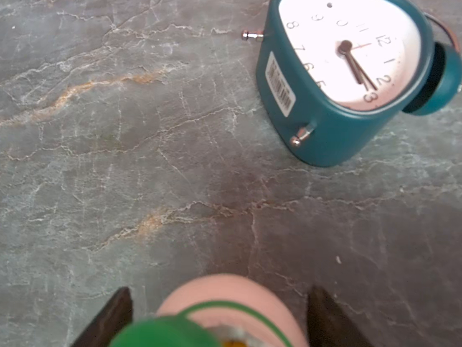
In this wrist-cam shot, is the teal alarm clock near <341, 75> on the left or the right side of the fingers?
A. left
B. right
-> B
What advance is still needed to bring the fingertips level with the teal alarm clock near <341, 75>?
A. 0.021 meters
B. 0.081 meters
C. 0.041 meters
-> B
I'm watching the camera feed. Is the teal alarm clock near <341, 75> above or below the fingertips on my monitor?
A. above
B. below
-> A
